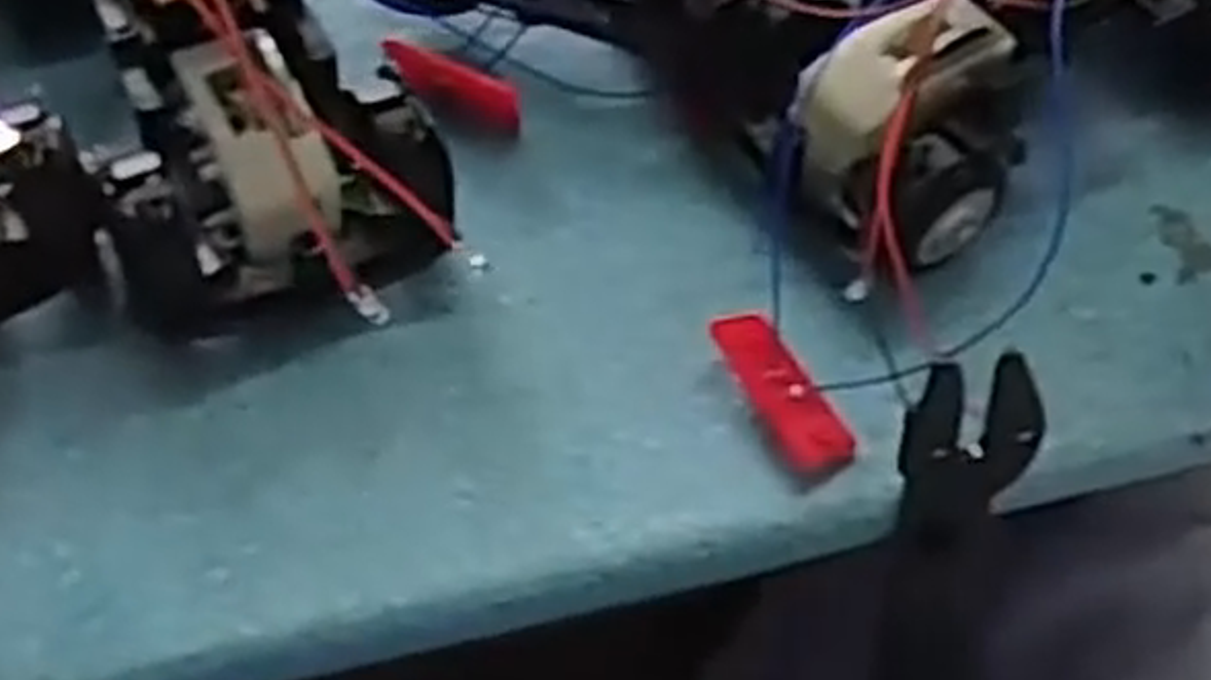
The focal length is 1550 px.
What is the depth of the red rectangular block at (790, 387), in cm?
33.2
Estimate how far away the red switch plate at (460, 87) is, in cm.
38.3
